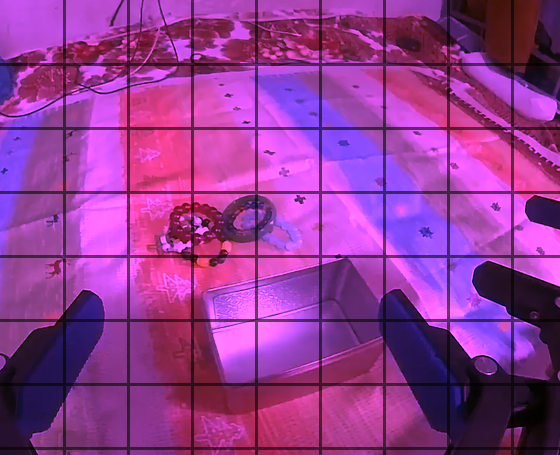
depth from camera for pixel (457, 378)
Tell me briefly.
6.9 cm, roughly.
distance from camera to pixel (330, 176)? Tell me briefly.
It's about 49.9 cm away.
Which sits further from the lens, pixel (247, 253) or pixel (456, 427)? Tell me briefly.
Pixel (247, 253).
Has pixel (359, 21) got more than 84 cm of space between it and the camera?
yes
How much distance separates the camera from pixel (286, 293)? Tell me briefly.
31.2 cm or so.
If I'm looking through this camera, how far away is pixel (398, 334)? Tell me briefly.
The depth is 10.1 cm.
